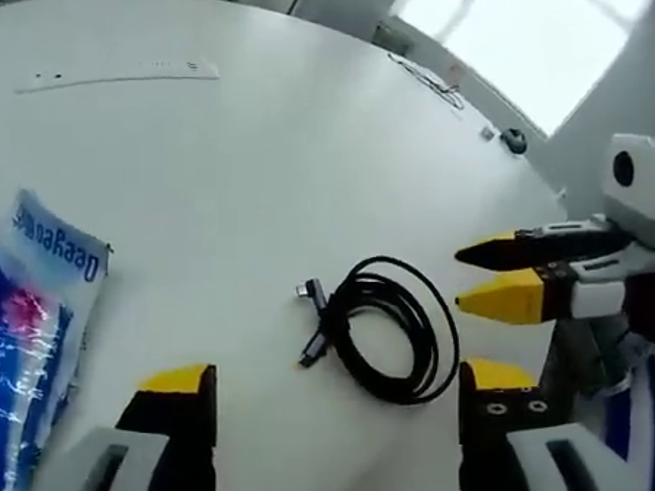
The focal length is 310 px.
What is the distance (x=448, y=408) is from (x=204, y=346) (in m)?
0.197

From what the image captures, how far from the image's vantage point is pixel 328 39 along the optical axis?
2.748 feet

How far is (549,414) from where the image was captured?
6.1cm

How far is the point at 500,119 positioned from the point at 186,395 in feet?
7.661

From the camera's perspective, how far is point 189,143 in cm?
26.4

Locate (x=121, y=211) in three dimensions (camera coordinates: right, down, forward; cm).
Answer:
(-15.3, -2.3, 18.8)

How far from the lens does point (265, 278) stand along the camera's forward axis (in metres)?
0.219

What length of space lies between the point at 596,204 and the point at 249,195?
2256 millimetres

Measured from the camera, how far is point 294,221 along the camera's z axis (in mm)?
268

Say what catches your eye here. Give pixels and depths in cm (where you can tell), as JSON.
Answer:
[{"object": "coiled black cable", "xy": [381, 324]}, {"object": "thin white strip", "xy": [119, 76], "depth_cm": 27.1}, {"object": "thin wire", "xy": [424, 83]}, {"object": "white table", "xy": [230, 176], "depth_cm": 26.3}]

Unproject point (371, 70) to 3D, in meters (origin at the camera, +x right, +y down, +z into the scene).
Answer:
(0.125, -0.512, 0.787)

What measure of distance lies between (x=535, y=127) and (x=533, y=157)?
8.70 inches

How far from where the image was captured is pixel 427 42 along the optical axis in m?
1.973

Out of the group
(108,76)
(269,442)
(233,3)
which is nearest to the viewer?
(269,442)

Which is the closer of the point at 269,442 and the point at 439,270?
the point at 269,442

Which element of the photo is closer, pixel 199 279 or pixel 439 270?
pixel 199 279

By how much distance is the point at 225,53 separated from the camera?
43.1cm

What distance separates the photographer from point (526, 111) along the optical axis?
168.2 cm
